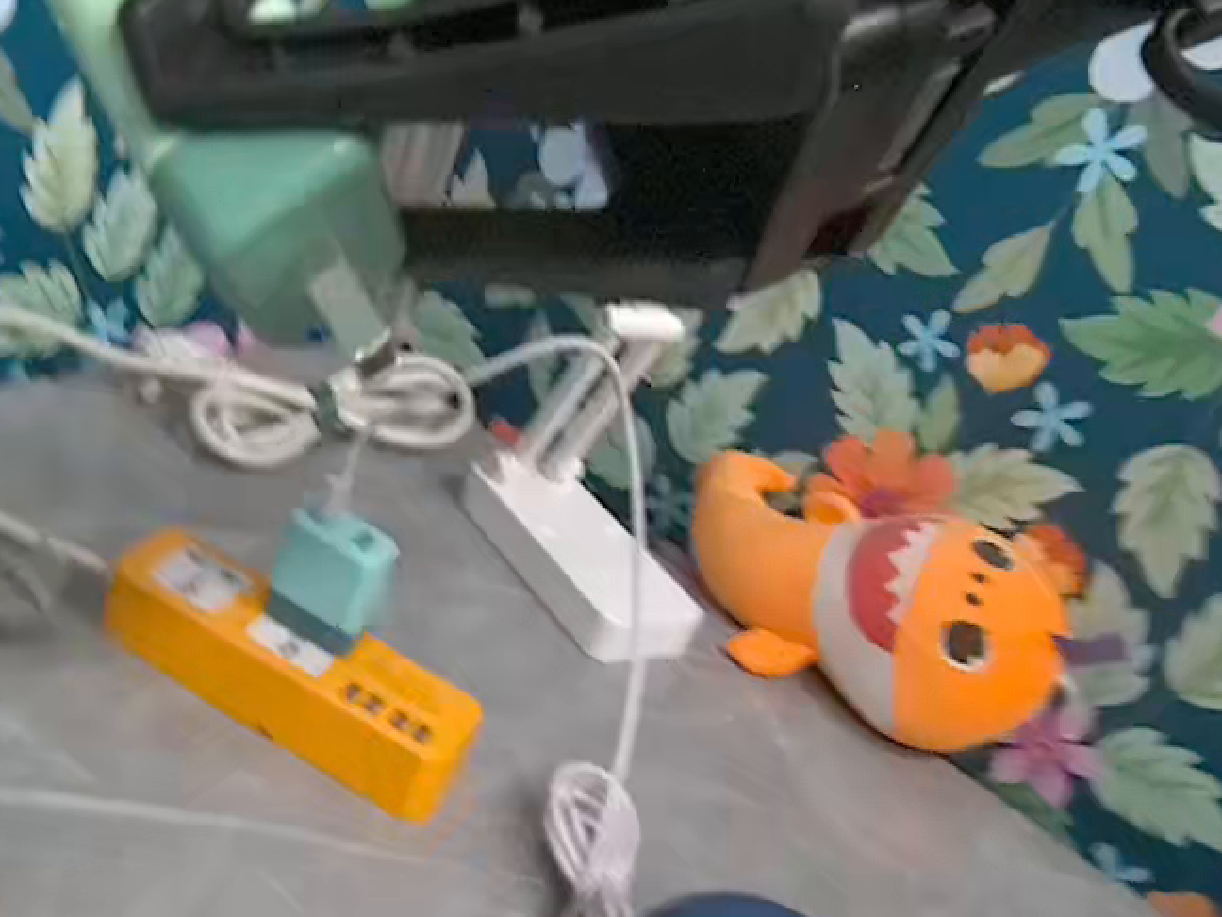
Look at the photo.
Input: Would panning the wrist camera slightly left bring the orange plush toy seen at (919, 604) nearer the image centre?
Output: no
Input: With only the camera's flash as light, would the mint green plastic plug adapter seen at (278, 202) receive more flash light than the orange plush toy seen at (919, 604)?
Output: yes
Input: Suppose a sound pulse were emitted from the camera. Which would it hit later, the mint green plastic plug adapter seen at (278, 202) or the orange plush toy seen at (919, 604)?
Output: the orange plush toy
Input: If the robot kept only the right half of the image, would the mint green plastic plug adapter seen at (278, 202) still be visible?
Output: no
